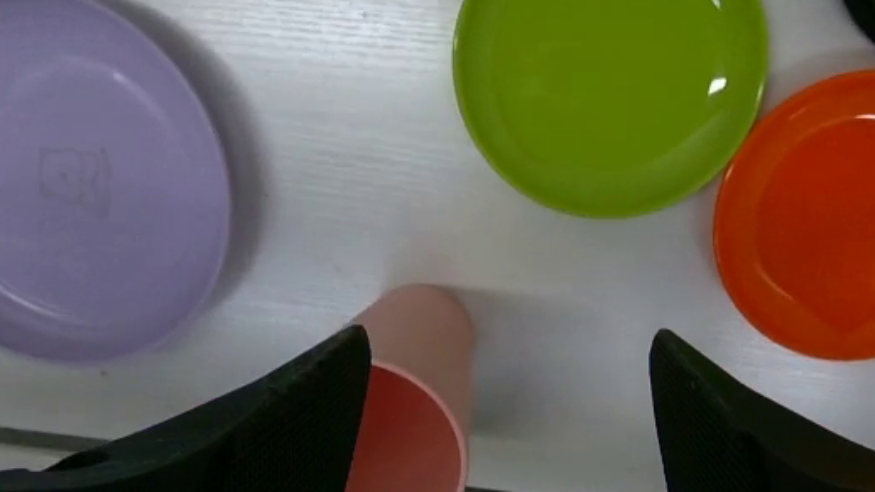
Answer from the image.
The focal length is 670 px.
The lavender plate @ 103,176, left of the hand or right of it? Left.
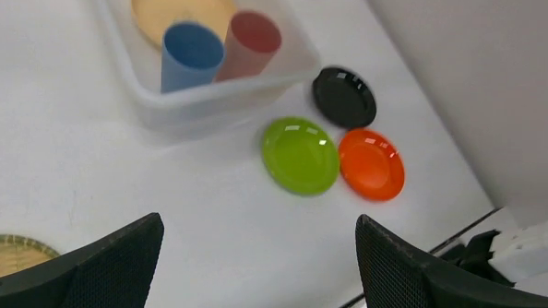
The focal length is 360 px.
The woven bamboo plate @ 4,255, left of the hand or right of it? Left.
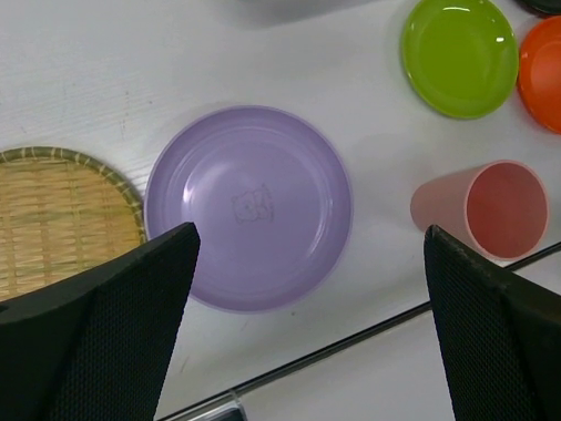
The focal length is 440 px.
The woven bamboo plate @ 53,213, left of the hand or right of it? Left.
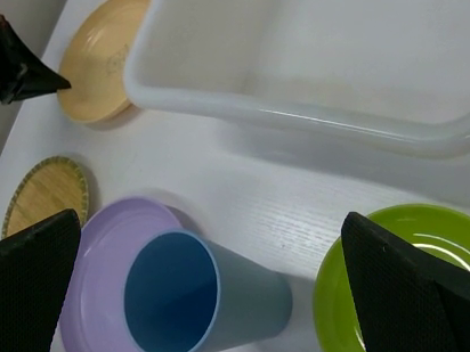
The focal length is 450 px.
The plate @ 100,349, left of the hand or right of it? Left.
